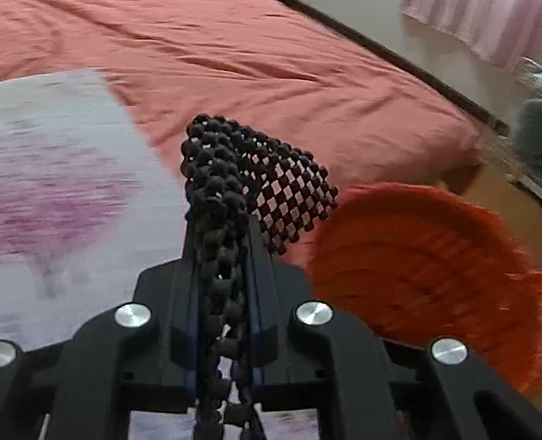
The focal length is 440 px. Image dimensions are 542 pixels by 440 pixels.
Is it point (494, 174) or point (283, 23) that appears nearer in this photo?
point (283, 23)

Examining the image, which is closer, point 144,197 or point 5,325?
point 5,325

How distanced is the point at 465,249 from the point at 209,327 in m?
0.456

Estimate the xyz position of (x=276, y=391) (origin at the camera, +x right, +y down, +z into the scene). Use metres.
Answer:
(0.002, 0.032, 0.076)

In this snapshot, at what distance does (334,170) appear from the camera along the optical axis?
907mm

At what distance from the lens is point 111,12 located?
4.256 ft

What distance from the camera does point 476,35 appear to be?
216.7 centimetres

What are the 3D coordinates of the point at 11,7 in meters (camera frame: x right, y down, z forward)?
(-0.895, -0.699, 1.179)

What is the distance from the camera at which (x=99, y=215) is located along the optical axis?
0.340 m

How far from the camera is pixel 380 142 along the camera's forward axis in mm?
1021

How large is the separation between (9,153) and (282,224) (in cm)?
33.3

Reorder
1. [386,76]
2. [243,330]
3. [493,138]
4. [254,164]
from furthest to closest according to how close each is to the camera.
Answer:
1. [493,138]
2. [386,76]
3. [254,164]
4. [243,330]

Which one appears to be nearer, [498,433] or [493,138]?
[498,433]

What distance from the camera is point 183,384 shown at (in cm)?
7.3

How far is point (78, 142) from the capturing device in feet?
1.297

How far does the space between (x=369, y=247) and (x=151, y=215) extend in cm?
26.3

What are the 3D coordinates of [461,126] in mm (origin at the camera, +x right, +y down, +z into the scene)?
(588, -260, 1228)

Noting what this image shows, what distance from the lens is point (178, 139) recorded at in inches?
33.91

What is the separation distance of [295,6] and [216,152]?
340.5cm

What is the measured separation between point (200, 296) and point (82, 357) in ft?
0.101

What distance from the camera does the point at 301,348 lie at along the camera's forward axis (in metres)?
0.083

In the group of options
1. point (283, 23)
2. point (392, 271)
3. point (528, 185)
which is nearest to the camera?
point (392, 271)

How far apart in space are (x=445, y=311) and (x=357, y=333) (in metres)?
0.490
